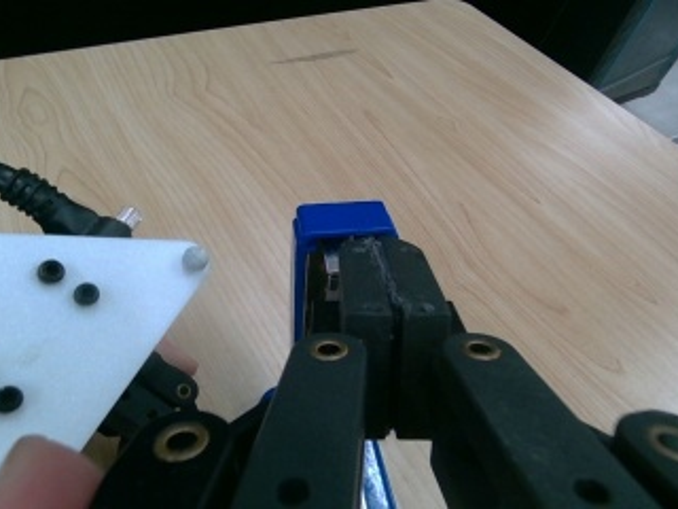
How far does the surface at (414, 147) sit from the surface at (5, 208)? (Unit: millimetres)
272 millimetres

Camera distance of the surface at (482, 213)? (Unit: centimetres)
31.5 centimetres

